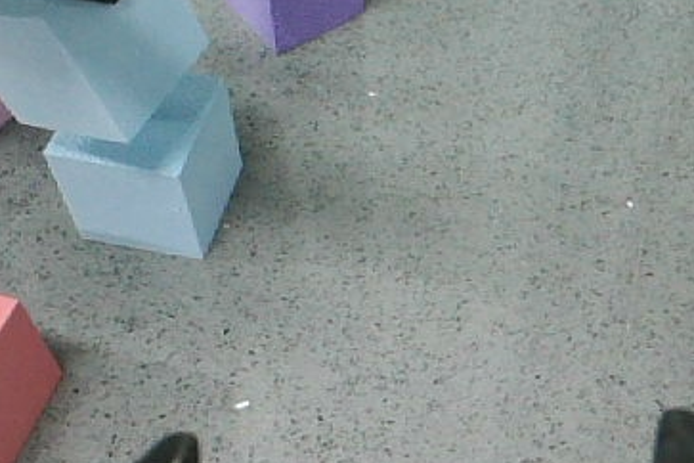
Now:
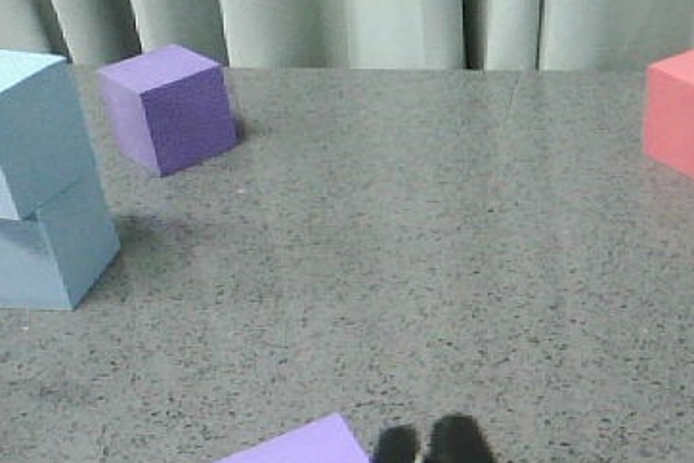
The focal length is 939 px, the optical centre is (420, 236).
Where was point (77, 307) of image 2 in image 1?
[203, 257]
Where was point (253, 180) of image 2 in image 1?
[385, 78]
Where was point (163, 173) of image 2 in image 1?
[280, 50]
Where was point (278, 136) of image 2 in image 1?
[409, 3]
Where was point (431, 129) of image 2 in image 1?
[592, 20]
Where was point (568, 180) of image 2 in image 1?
out of view
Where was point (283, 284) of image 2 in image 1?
[431, 257]
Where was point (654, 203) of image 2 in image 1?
out of view
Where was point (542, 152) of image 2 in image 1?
out of view
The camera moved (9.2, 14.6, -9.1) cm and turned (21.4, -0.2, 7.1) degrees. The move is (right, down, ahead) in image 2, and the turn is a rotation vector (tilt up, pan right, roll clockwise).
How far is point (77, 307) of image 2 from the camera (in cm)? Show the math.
In image 1: (203, 257)
Lens distortion: small
Corrected for the turn = (203, 257) rotated by (-21.4, 0.2, -7.1) degrees = (215, 658)
Parallax in y = 658 - 307 = 351 px
Pixels from centre = 658 - 236 = 422 px
Depth = (focal length · move down - pixels from centre · move ahead) / parallax = (939 · 14.6 - 422 · (-9.1)) / 351 = (13709.4 - (-3840.2)) / 351 = 17549.6 / 351 = 50.0 cm
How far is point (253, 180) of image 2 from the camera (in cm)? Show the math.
In image 1: (385, 78)
Lens distortion: small
Corrected for the turn = (385, 78) rotated by (-21.4, 0.2, -7.1) degrees = (391, 438)
Parallax in y = 438 - 180 = 258 px
Pixels from centre = 438 - 236 = 202 px
Depth = (focal length · move down - pixels from centre · move ahead) / parallax = (939 · 14.6 - 202 · (-9.1)) / 258 = (13709.4 - (-1838.2)) / 258 = 15547.6 / 258 = 60.3 cm
